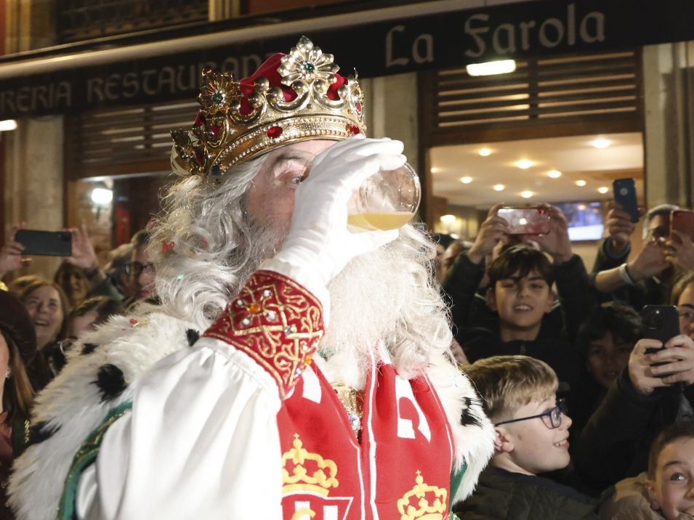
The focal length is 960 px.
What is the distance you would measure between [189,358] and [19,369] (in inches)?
69.0

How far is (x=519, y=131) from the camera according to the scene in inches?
290

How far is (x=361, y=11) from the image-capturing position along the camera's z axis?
602cm

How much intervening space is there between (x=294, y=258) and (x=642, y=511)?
1.82 m

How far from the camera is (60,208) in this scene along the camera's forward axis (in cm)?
959

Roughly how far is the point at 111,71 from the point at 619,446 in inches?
198

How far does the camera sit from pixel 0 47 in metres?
9.78

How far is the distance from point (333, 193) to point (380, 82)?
642 centimetres

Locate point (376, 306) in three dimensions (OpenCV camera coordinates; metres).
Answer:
(0.05, 0.08, 1.74)

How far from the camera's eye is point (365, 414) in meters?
1.65

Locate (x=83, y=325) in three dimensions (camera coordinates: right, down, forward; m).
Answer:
(-1.16, 0.29, 4.41)

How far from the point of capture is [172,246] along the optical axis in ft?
5.73

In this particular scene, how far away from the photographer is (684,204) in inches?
257

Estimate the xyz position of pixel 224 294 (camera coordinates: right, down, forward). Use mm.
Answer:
(-201, 57, 1635)

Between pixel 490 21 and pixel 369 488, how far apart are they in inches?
177

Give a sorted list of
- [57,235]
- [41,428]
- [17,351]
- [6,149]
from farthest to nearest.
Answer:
[6,149]
[57,235]
[17,351]
[41,428]

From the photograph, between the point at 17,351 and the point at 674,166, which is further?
the point at 674,166

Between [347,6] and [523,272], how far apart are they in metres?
2.86

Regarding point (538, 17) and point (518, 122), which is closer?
point (538, 17)

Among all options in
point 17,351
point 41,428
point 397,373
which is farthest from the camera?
point 17,351

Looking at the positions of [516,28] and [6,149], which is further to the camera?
[6,149]

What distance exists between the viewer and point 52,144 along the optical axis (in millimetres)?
9542

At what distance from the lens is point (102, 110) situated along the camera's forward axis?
7.19m
